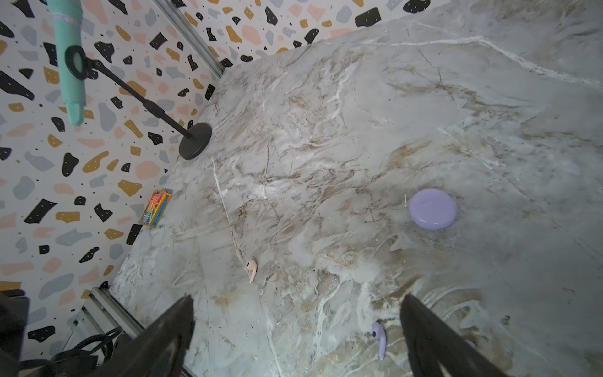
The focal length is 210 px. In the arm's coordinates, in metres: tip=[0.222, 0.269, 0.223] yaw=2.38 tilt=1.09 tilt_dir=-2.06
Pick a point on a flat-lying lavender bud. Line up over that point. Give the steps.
Flat-lying lavender bud: at (378, 339)
Going straight down, the gripper lands at: (376, 318)
Error right in the picture ≈ -0.001 m
Error up in the picture ≈ -0.019 m
Picture right, in the arm's axes = (cos(yaw), sin(yaw)) = (cos(2.38), sin(2.38)) = (-0.724, 0.690)
Picture up, in the arm's axes = (-sin(yaw), cos(yaw)) = (-0.690, -0.724)
Move = error right * picture right + error up * picture up = -0.001 * (-0.724, 0.690) + (-0.019) * (-0.690, -0.724) = (0.014, 0.013) m
Target = tip + move = (0.222, 0.269) + (0.014, 0.013) = (0.236, 0.282) m
Length of the move = sqrt(0.014^2 + 0.013^2) = 0.019 m
Lined up before moving (within 0.02 m)? 0.019 < 0.02, so yes
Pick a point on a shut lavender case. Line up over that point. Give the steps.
Shut lavender case: at (432, 209)
Going straight down, the gripper lands at: (376, 318)
Error right in the picture ≈ 0.090 m
Error up in the picture ≈ 0.104 m
Picture right, in the arm's axes = (cos(yaw), sin(yaw)) = (cos(2.38), sin(2.38)) = (-0.724, 0.690)
Picture up, in the arm's axes = (-sin(yaw), cos(yaw)) = (-0.690, -0.724)
Move = error right * picture right + error up * picture up = 0.090 * (-0.724, 0.690) + 0.104 * (-0.690, -0.724) = (-0.137, -0.013) m
Target = tip + move = (0.222, 0.269) + (-0.137, -0.013) = (0.085, 0.256) m
Length of the move = sqrt((-0.137)^2 + (-0.013)^2) = 0.138 m
Lined up before moving (within 0.02 m)? 0.138 >= 0.02, so no
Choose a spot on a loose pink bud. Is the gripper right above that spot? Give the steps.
Loose pink bud: at (252, 270)
Going straight down, the gripper lands at: (376, 318)
Error right in the picture ≈ -0.183 m
Error up in the picture ≈ 0.069 m
Picture right, in the arm's axes = (cos(yaw), sin(yaw)) = (cos(2.38), sin(2.38)) = (-0.724, 0.690)
Picture up, in the arm's axes = (-sin(yaw), cos(yaw)) = (-0.690, -0.724)
Move = error right * picture right + error up * picture up = -0.183 * (-0.724, 0.690) + 0.069 * (-0.690, -0.724) = (0.085, -0.176) m
Target = tip + move = (0.222, 0.269) + (0.085, -0.176) = (0.307, 0.093) m
Length of the move = sqrt(0.085^2 + (-0.176)^2) = 0.195 m
Lined up (within 0.02 m)? 0.195 >= 0.02, so no
